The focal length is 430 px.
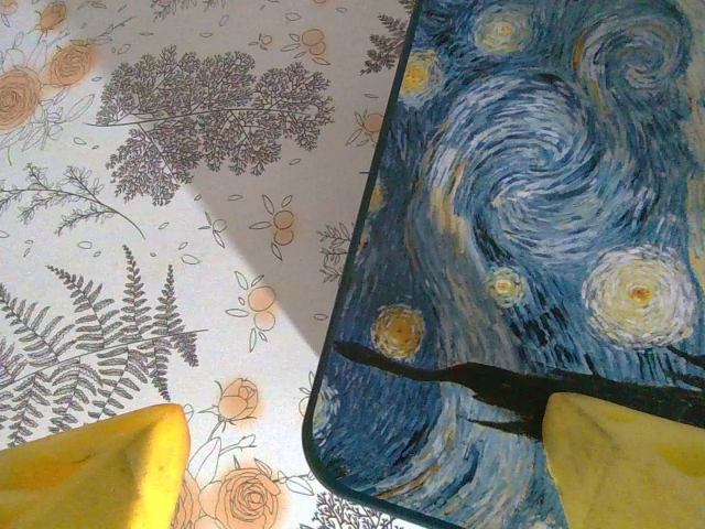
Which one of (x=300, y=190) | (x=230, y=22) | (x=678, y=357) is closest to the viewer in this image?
(x=678, y=357)

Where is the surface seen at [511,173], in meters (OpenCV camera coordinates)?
(0.038, -0.022, 0.104)

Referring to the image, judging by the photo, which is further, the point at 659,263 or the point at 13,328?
the point at 13,328

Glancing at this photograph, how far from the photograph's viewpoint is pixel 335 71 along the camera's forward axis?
0.687ft

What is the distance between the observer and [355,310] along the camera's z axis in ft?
0.346

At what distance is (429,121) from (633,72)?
51 millimetres

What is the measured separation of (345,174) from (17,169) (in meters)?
0.185

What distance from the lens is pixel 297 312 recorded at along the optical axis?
0.187 meters

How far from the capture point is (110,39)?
241mm

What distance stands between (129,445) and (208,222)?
0.474 feet

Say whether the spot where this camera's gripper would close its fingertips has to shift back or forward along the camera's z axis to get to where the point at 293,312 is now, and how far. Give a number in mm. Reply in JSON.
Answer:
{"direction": "forward", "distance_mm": 94}

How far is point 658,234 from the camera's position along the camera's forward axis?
0.309ft

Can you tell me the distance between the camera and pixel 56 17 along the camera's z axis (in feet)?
0.827

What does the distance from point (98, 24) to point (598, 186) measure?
0.279 m

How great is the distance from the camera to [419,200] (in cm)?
10.8

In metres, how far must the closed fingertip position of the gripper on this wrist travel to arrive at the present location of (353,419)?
0.006

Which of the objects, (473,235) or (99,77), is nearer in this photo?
(473,235)

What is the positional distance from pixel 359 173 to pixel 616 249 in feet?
0.399

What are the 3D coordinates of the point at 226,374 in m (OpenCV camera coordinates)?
(-0.057, 0.048, 0.187)

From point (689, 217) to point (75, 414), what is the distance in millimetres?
241

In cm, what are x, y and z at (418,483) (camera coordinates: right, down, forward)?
(1.4, 4.8, 9.4)

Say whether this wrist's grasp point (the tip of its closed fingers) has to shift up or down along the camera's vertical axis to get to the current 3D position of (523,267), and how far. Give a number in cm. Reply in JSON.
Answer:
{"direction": "up", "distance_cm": 3.4}

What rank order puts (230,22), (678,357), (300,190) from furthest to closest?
(230,22), (300,190), (678,357)

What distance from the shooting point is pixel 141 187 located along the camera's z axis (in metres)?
0.215

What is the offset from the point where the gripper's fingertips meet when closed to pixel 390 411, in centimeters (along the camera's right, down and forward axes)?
(0.6, -0.1, 0.4)

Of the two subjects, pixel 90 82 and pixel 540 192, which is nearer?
pixel 540 192

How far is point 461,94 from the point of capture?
111mm
